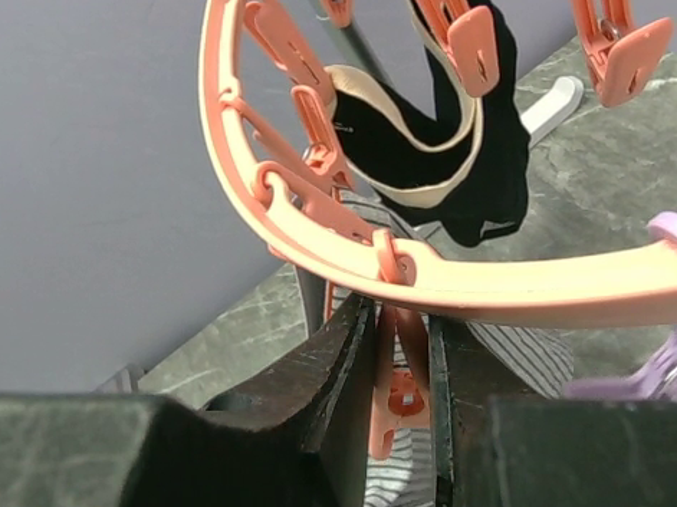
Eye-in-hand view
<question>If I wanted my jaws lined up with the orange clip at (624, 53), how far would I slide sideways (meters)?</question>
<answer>0.061 m right, more or less.</answer>
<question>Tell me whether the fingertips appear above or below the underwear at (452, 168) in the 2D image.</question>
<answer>In the 2D image, the fingertips are below the underwear at (452, 168).</answer>
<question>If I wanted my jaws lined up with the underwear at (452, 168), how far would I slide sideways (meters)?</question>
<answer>0.018 m right, more or less.</answer>
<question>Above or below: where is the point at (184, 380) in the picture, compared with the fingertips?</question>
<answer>In the picture, the point at (184, 380) is below the fingertips.</answer>
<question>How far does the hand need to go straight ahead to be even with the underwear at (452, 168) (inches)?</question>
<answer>Something like 4.8 in.</answer>
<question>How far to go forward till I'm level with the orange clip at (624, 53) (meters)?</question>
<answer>That'd be 0.058 m.</answer>
